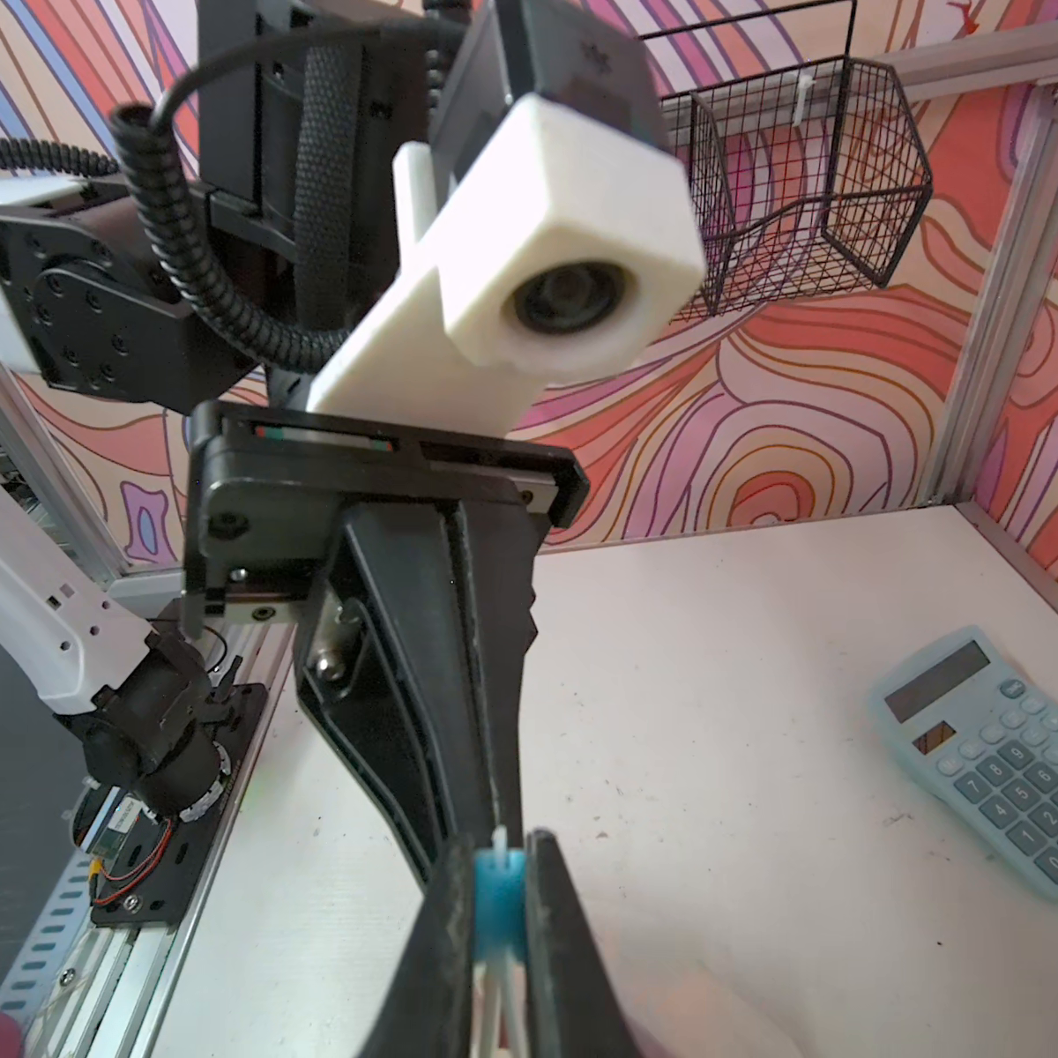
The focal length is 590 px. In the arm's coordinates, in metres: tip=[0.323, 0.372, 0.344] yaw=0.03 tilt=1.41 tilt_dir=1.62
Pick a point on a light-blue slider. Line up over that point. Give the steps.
Light-blue slider: pixel (502, 884)
Spot straight below the gripper: below the picture
Error right in the picture ~ 0.002 m
Error up in the picture ~ -0.003 m
Picture right, in the arm's axes = (cos(yaw), sin(yaw)) = (cos(0.03), sin(0.03)) = (1.000, 0.030)
Picture up, in the arm's axes = (-sin(yaw), cos(yaw)) = (-0.030, 1.000)
Move = error right * picture right + error up * picture up = 0.002 * (1.000, 0.030) + (-0.003) * (-0.030, 1.000) = (0.002, -0.003) m
Goal = tip + move = (0.323, 0.372) + (0.002, -0.003) = (0.325, 0.369) m
Length of the move = sqrt(0.002**2 + (-0.003)**2) = 0.004 m
Already lined up (within 0.02 m)? 0.004 < 0.02, so yes
